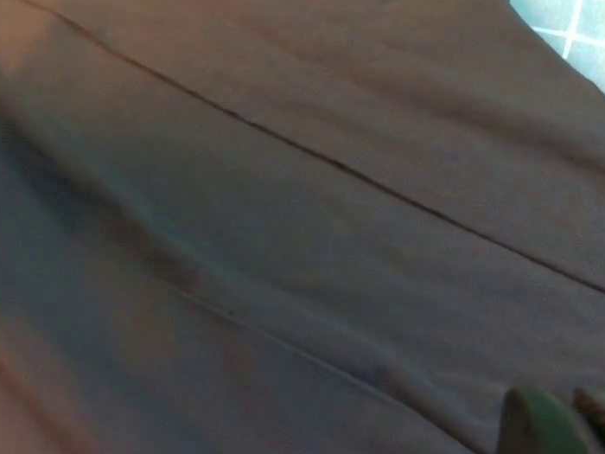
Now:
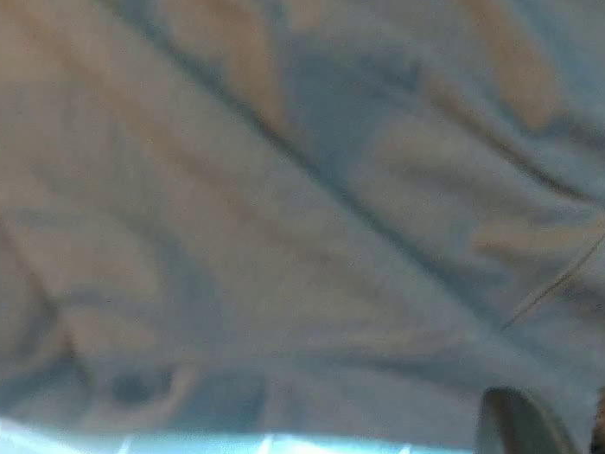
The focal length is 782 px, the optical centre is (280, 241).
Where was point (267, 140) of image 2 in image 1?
[248, 428]
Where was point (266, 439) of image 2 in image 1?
out of view
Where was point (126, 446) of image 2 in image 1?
out of view
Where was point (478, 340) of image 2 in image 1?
out of view
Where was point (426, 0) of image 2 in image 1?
[370, 307]
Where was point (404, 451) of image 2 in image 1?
out of view
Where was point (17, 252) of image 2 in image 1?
out of view
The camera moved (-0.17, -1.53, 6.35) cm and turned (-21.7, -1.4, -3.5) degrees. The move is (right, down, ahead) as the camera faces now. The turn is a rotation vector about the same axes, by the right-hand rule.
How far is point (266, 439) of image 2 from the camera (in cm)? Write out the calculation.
Match in image 1: out of view, so can't triangulate
Depth by eye ≈ 30.3 cm
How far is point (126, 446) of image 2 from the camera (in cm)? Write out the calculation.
Match in image 1: out of view, so can't triangulate
Depth by eye ≈ 30.6 cm
